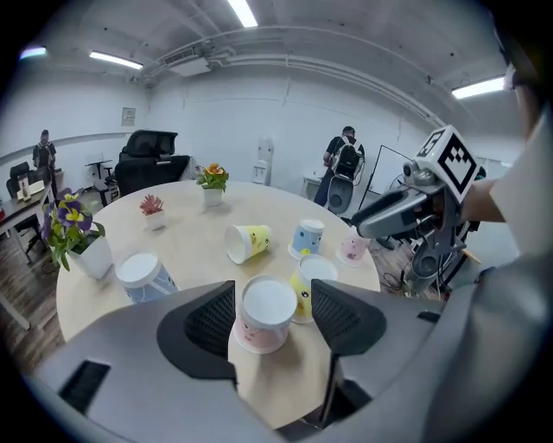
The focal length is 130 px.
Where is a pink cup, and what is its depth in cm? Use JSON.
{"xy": [352, 249], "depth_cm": 27.8}
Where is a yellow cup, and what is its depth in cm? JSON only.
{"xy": [244, 242], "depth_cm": 21.6}
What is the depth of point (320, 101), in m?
1.98
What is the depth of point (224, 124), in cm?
238.4
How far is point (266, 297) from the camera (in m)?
0.09
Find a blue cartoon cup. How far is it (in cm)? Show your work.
Location: (308, 234)
Endpoints: (294, 236), (319, 242)
Span in pixels = sqrt((319 - 294)^2 + (242 - 236)^2) = 26 px
True span: about 5.5 cm
Depth = focal length * true span / span in pixels = 130 * 5.5 / 26 = 27.5 cm
